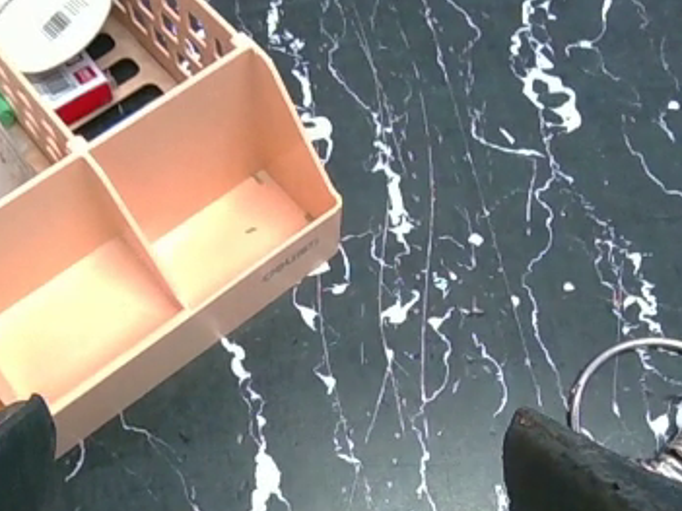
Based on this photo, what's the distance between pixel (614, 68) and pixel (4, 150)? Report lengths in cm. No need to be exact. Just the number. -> 32
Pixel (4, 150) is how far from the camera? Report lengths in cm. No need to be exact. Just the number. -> 32
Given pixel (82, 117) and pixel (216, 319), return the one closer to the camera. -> pixel (216, 319)
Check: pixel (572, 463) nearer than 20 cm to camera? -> Yes
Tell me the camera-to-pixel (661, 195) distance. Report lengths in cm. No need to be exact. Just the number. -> 39
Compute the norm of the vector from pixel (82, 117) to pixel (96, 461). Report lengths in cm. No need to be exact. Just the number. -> 18
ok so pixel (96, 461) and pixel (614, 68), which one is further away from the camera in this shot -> pixel (614, 68)
